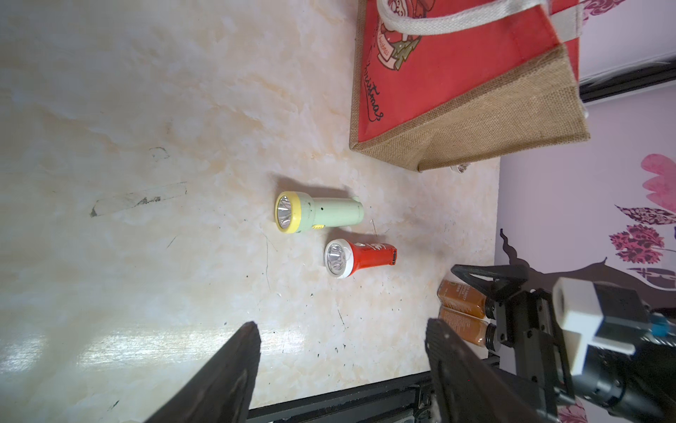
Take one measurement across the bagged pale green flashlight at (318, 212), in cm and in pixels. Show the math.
Physical size ≈ 11.9 cm
Opposite edges: (275, 212), (363, 212)
Size in the image = 363 - 275 = 88 px
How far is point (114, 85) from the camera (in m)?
0.200
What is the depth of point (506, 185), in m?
0.815
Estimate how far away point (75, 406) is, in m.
0.183
